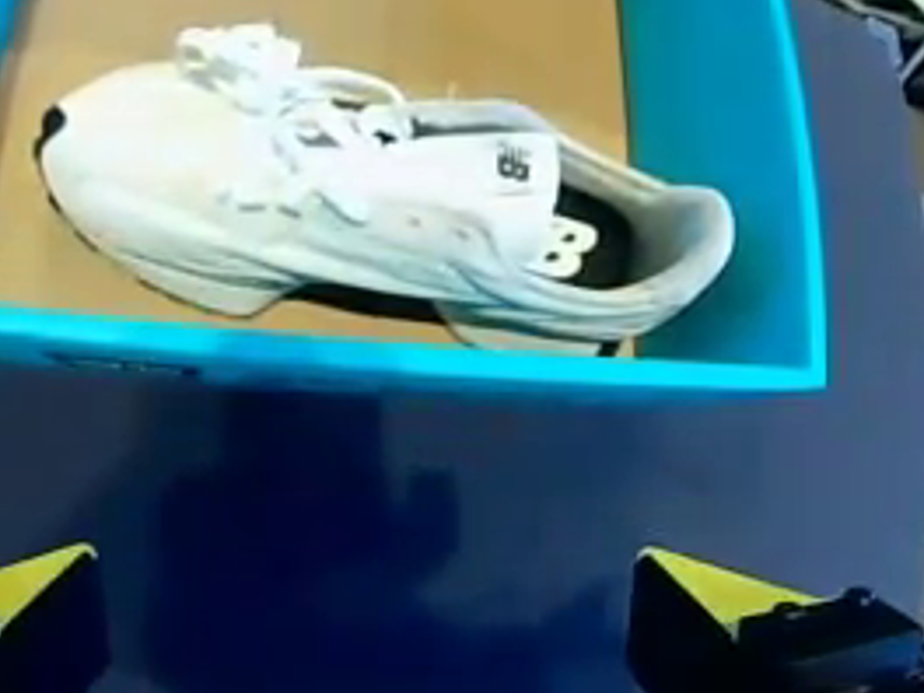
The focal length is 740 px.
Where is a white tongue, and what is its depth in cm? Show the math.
Location: (505, 176)
Opposite edges: (404, 197), (554, 197)
Span in the image = 554 - 404 = 150 px
True span ≈ 5.3 cm
Depth = focal length * true span / span in the image = 740 * 5.3 / 150 = 26.1 cm
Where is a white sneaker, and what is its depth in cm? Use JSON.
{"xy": [239, 176], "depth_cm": 27.1}
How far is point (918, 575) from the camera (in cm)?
42.6
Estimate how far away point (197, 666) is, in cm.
31.1
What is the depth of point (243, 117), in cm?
27.5
